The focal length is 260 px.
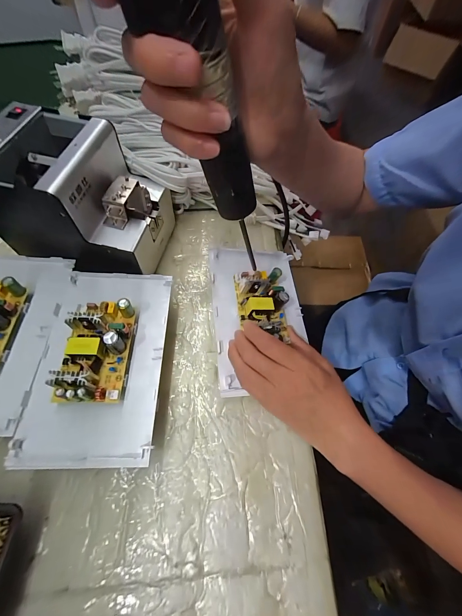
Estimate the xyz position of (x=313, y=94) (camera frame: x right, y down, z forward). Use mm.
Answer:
(266, -688, 853)

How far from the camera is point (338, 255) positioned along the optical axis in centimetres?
100.0

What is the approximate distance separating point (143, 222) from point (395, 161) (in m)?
0.294

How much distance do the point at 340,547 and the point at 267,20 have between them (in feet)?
2.533

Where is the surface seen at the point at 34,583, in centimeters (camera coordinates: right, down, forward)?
(-16.7, 23.4, 22.5)

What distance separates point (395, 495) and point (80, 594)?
0.290 meters

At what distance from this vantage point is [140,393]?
10.24 inches

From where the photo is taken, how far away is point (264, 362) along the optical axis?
0.259 m

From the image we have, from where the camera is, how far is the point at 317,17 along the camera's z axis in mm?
698

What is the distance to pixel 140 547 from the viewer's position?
0.777ft

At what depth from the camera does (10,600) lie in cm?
22.0

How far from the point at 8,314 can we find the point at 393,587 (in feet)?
2.313

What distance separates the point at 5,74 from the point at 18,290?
35.39 inches

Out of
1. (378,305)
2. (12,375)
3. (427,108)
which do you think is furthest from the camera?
(427,108)

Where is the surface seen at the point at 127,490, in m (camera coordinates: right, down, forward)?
(-0.101, 0.177, 0.256)

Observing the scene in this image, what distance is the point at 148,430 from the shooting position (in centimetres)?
24.3

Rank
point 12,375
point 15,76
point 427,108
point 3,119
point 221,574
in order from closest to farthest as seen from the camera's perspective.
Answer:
point 221,574 → point 12,375 → point 3,119 → point 15,76 → point 427,108

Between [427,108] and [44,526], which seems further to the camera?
[427,108]

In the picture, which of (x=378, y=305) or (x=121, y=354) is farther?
(x=378, y=305)

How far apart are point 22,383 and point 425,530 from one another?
16.16 inches

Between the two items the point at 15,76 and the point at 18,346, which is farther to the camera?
the point at 15,76

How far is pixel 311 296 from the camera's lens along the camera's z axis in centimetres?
94.3

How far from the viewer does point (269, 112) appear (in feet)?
0.591
